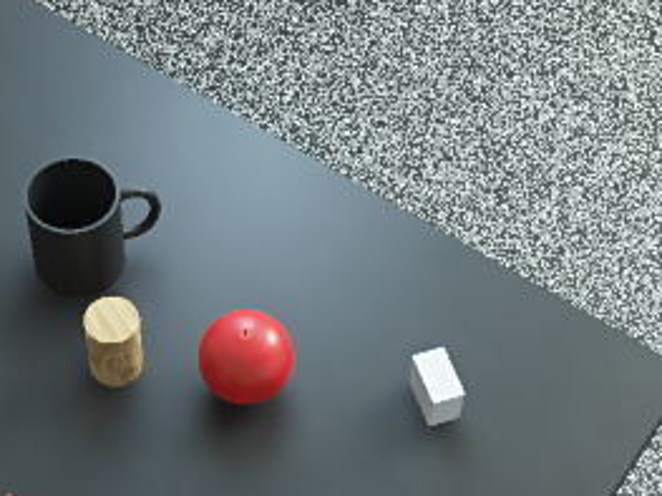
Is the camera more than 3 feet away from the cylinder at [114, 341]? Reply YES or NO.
YES
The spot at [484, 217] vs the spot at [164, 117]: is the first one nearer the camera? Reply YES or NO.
NO
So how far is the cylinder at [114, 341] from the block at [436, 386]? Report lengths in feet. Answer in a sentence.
A straight line from the cylinder at [114, 341] to the block at [436, 386] would be 0.9 feet long.
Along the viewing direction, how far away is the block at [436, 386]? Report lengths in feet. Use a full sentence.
The camera's distance to the block at [436, 386] comes out to 4.5 feet.
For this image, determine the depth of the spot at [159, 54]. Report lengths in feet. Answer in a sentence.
The spot at [159, 54] lies at roughly 8.1 feet from the camera.
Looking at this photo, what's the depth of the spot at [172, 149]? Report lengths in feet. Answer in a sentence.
The camera sees the spot at [172, 149] at a depth of 5.1 feet.
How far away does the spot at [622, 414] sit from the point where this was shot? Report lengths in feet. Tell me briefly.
The spot at [622, 414] is at a depth of 4.7 feet.
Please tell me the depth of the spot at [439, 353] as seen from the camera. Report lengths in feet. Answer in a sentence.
From where the picture was taken, the spot at [439, 353] is about 4.6 feet away.
